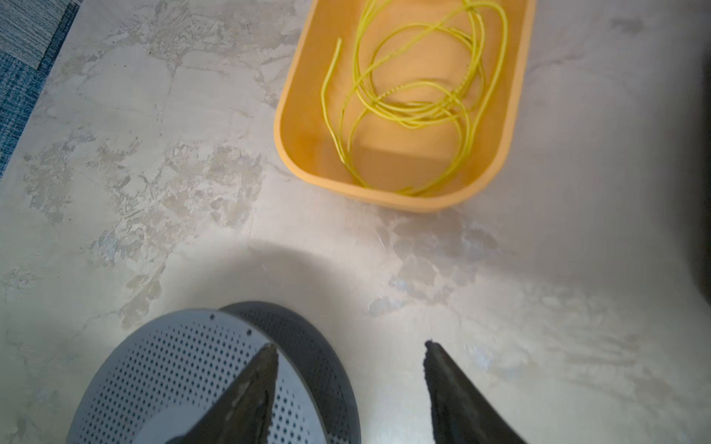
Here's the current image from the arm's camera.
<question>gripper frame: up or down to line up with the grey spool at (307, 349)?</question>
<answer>down</answer>
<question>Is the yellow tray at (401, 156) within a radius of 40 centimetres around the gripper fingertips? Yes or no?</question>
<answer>yes</answer>
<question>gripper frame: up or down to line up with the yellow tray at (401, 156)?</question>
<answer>up</answer>
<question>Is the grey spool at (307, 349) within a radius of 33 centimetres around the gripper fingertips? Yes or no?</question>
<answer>yes</answer>
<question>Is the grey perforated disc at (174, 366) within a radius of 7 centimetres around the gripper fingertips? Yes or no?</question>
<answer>no</answer>
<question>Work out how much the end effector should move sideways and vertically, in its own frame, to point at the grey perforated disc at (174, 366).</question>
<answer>left 11.9 centimetres, then down 7.3 centimetres</answer>
